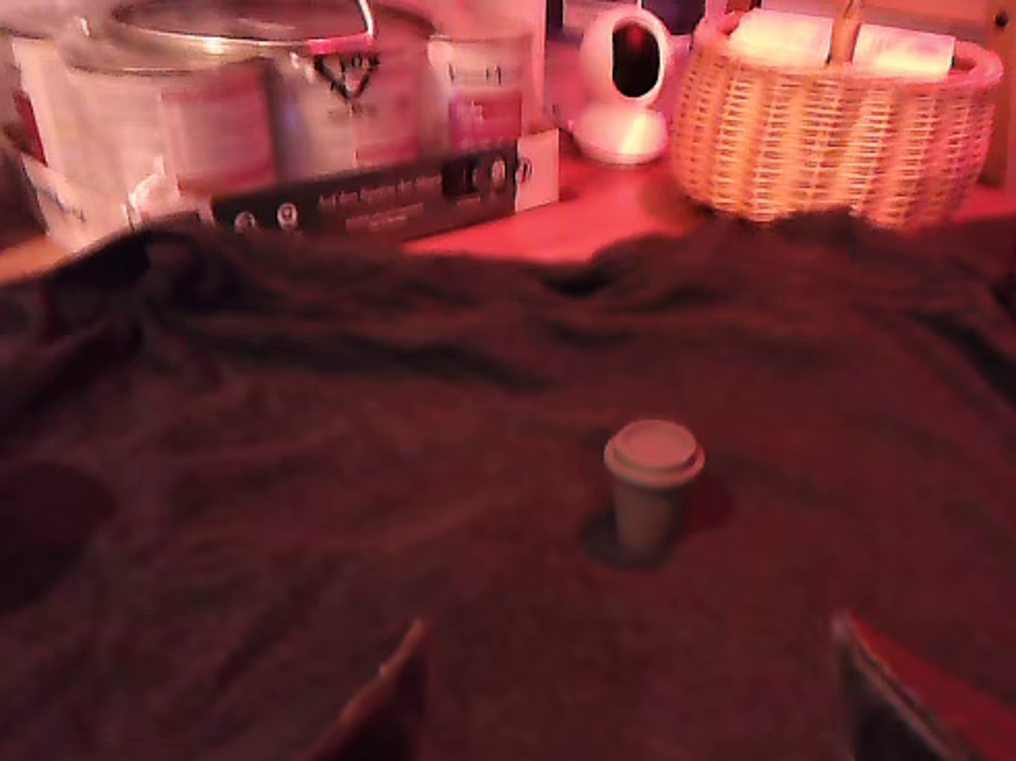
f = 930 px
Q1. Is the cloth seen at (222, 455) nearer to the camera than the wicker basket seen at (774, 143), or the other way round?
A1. cloth

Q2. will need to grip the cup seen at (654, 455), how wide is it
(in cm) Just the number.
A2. 2.8

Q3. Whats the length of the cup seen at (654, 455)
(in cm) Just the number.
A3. 4.8

